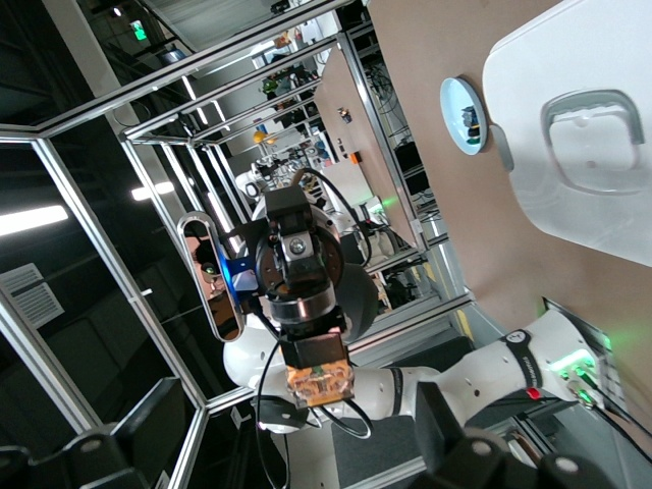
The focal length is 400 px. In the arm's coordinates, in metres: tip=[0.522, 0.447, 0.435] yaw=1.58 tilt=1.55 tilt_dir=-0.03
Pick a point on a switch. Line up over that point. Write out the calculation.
Switch: at (319, 381)
Where the gripper would land: right of the image
Offset right in the image ≈ 0.015 m (measured parallel to the ground, though from here the point appears left of the landing spot)
Offset up in the image ≈ -0.040 m
Image right, in the arm's axes = (cos(yaw), sin(yaw)) = (cos(1.58), sin(1.58)) = (-0.009, 1.000)
Image up, in the arm's axes = (-sin(yaw), cos(yaw)) = (-1.000, -0.009)
Move = offset right × image right + offset up × image up = 0.015 × (-0.009, 1.000) + (-0.040) × (-1.000, -0.009) = (0.040, 0.015) m
Goal = tip + move = (0.522, 0.447) + (0.040, 0.015) = (0.562, 0.462) m
Distance to move = √(0.040² + 0.015²) = 0.043 m
Already lined up (within 0.02 m)? 0.043 ≥ 0.02, so no
